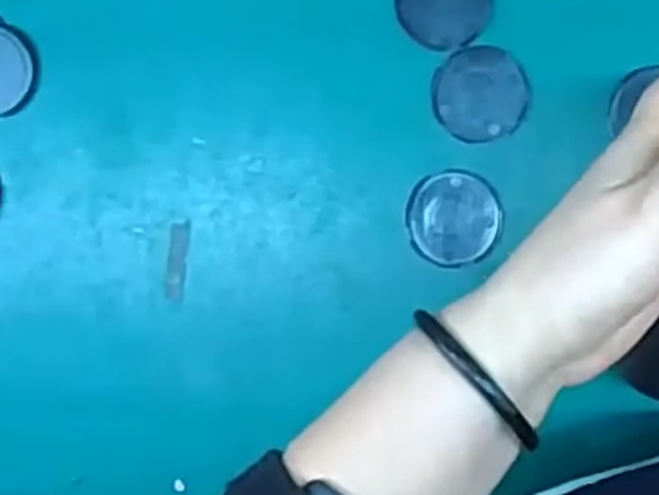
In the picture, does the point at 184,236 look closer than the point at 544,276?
No

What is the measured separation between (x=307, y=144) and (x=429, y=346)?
9.18 inches

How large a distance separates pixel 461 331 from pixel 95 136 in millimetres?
312

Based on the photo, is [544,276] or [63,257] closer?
[544,276]

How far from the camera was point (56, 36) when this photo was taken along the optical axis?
0.559 meters

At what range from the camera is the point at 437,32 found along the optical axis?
1.600 ft

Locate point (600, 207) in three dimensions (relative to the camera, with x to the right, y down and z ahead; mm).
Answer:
(90, -13, 300)

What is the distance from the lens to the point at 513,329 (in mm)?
306

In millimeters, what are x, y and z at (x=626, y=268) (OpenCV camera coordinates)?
(96, 7, 291)

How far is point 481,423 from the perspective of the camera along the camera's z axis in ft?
0.999

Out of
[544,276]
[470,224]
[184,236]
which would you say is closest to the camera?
[544,276]

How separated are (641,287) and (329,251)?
24.3 centimetres

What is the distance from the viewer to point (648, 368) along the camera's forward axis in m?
0.418

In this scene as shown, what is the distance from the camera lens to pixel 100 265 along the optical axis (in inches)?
21.78

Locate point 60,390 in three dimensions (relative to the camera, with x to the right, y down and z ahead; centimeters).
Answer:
(-14.7, 7.8, 57.4)

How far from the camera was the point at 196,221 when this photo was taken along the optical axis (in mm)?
538

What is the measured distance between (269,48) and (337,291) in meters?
0.143

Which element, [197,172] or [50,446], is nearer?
[197,172]

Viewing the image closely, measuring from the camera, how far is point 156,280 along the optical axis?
0.547 metres

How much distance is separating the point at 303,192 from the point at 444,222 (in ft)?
0.265

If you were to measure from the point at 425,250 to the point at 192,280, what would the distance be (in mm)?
134

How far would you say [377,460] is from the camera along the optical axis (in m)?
0.302

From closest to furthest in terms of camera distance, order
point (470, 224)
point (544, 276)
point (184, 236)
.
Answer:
1. point (544, 276)
2. point (470, 224)
3. point (184, 236)
